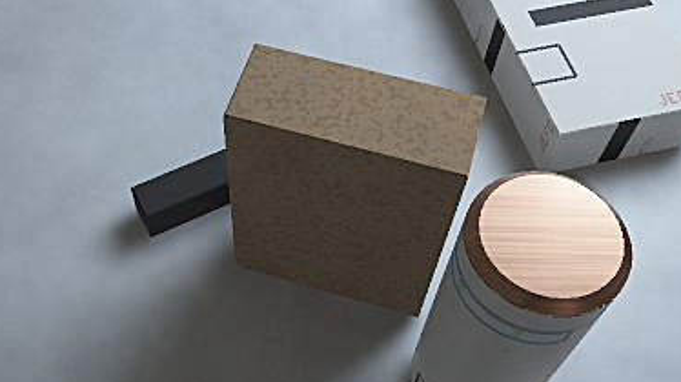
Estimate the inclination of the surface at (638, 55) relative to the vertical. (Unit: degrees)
roughly 90°
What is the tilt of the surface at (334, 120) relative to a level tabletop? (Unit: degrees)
roughly 0°
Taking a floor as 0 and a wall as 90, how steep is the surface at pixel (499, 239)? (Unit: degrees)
roughly 0°
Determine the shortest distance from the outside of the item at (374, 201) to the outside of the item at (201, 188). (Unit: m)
roughly 0.007 m
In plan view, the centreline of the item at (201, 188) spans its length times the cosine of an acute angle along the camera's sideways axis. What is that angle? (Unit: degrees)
roughly 30°
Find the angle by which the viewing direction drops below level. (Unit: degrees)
roughly 57°
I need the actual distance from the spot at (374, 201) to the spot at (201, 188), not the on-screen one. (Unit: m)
roughly 0.113 m
